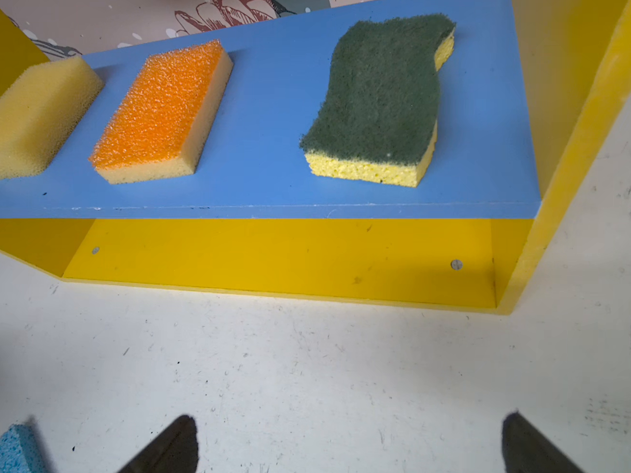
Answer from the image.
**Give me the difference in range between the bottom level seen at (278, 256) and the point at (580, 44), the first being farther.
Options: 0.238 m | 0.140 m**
0.238 m

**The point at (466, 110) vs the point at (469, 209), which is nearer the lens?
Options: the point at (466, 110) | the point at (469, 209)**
the point at (469, 209)

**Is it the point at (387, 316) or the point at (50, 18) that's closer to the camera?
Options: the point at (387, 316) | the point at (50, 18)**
the point at (387, 316)

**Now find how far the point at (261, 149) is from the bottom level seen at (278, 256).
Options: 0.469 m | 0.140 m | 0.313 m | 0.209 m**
0.140 m

